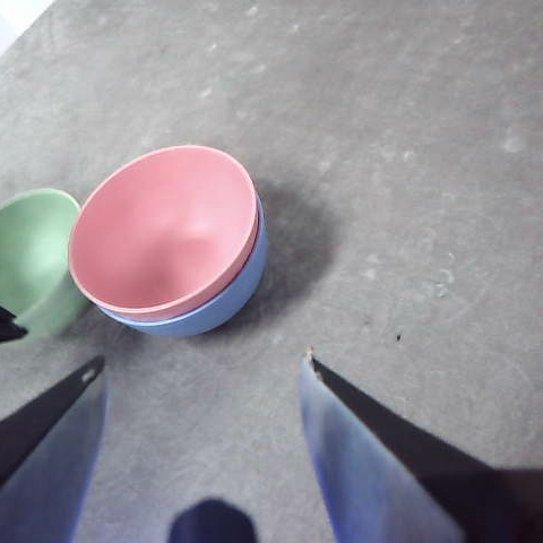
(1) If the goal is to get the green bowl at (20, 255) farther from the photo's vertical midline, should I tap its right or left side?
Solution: Right
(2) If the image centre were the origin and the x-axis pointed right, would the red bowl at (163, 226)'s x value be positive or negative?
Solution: Negative
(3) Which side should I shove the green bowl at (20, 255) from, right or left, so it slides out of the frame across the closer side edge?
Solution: Right
